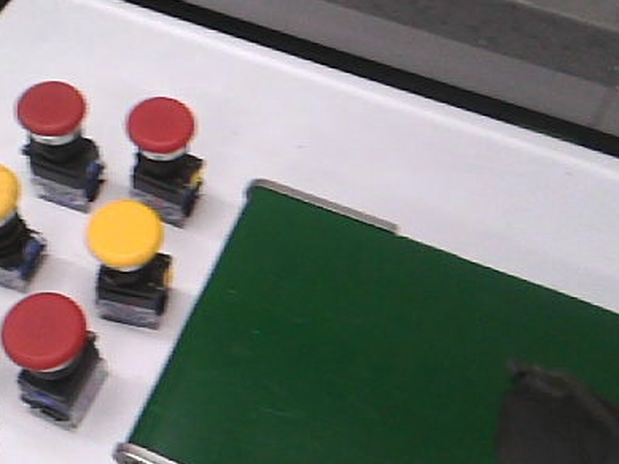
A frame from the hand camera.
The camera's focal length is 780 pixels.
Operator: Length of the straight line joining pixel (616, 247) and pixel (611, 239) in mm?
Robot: 6 millimeters
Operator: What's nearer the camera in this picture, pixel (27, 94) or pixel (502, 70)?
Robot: pixel (27, 94)
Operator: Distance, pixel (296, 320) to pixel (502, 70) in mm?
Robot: 246 millimeters
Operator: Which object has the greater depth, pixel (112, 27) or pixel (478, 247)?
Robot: pixel (112, 27)
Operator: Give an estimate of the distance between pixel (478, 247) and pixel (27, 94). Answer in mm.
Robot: 275 millimeters
